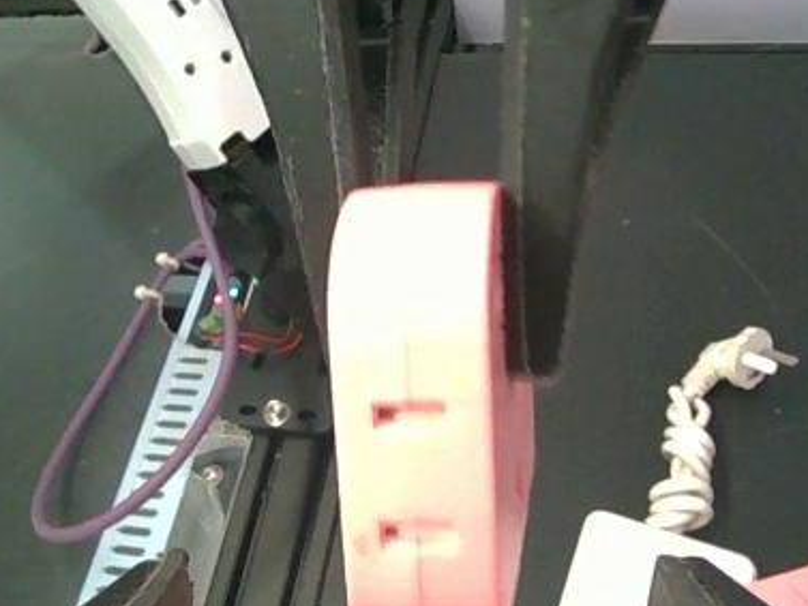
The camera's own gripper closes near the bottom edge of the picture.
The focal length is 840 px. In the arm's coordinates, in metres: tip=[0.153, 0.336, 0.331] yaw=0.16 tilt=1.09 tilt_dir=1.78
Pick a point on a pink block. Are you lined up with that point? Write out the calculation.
Pink block: pixel (434, 416)
Spot straight below the gripper: (422, 602)
Error right in the image ≈ 0.003 m
Error up in the image ≈ 0.014 m
Image right, in the arm's axes = (cos(yaw), sin(yaw)) = (cos(0.16), sin(0.16)) = (0.987, 0.159)
Image up, in the arm's axes = (-sin(yaw), cos(yaw)) = (-0.159, 0.987)
Move = error right × image right + error up × image up = 0.003 × (0.987, 0.159) + 0.014 × (-0.159, 0.987) = (0.001, 0.014) m
New position = tip + move = (0.153, 0.336) + (0.001, 0.014) = (0.154, 0.350) m
Length of the move = √(0.001² + 0.014²) = 0.014 m
Lined up (within 0.02 m)? 0.014 < 0.02, so yes
